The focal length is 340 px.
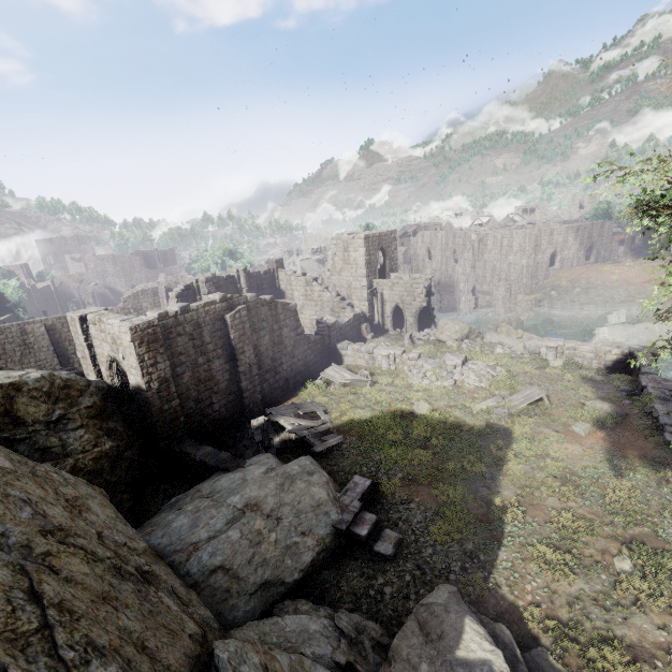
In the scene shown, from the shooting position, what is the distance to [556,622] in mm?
8123

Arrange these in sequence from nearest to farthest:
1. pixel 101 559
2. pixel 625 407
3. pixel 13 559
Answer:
pixel 13 559
pixel 101 559
pixel 625 407

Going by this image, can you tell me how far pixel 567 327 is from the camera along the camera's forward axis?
124 feet

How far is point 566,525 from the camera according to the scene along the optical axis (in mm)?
10668

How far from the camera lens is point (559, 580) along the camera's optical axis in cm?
899

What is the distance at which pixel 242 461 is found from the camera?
14.6m

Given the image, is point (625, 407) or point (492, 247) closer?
point (625, 407)

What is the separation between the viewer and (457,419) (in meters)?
17.4

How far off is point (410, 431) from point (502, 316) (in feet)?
114

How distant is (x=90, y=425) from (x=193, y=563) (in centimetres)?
647

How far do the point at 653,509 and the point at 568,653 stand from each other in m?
6.00

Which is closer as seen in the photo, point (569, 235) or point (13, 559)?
point (13, 559)

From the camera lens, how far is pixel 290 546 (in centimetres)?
1035

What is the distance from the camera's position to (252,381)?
66.6 ft

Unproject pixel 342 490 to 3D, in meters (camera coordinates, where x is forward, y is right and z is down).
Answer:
(12.45, 0.25, 5.60)

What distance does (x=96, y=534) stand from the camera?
7.61 m

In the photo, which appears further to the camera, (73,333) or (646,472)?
(73,333)

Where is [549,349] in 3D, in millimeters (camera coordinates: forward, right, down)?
(23375, 14491, 915)

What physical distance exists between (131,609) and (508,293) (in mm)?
52459

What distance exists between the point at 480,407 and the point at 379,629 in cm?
1221

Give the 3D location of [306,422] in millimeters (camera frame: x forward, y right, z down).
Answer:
(17519, -1514, 4416)

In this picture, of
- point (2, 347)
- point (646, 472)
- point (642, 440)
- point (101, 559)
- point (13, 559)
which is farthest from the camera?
point (2, 347)

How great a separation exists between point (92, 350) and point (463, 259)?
189 feet
